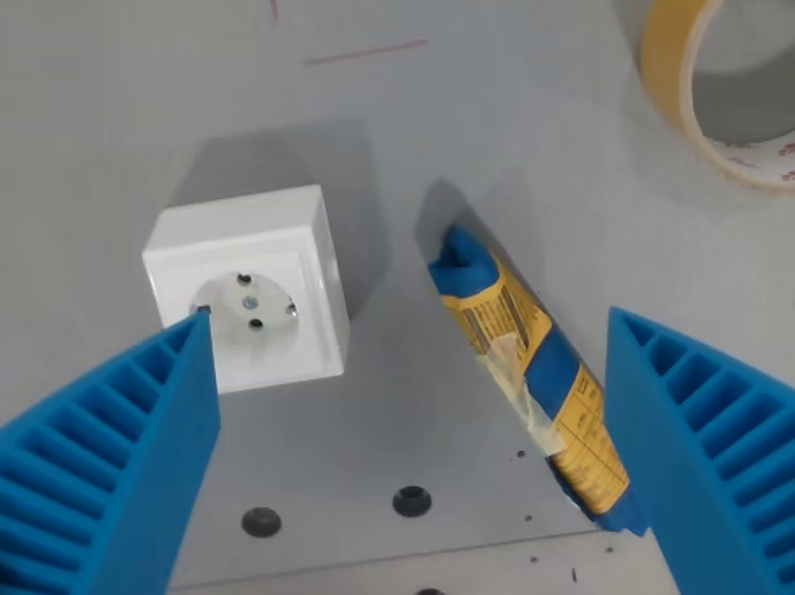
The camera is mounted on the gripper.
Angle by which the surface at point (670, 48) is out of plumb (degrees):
1°
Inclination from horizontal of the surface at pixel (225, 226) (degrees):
89°
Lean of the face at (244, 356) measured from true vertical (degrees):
34°
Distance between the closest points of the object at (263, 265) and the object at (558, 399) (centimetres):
3.4 centimetres
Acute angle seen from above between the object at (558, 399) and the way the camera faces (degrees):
29°
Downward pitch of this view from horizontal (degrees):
65°
